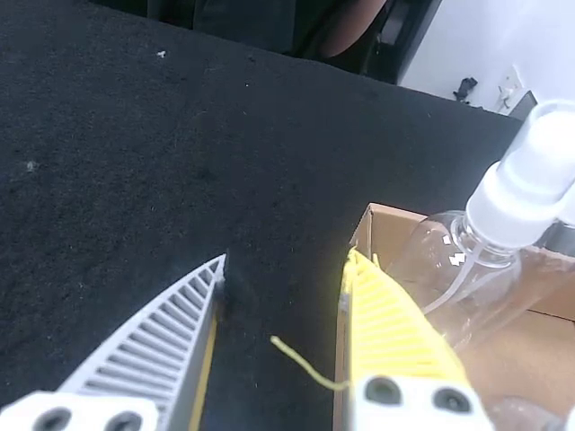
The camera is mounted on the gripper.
**From where this photo was taken, how far away is the spot at pixel (145,319)? Give it in centimetres. Number only.**
9.6

**Estimate the distance that separates the box @ (364,225) and the spot at pixel (58,86). Give it in centimetres. Number only.**
24.0

**Give a pixel on a capped bottle, and its distance along the optical axis in centimetres.**
(467,260), 15.1 cm

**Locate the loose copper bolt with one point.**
Not in this picture

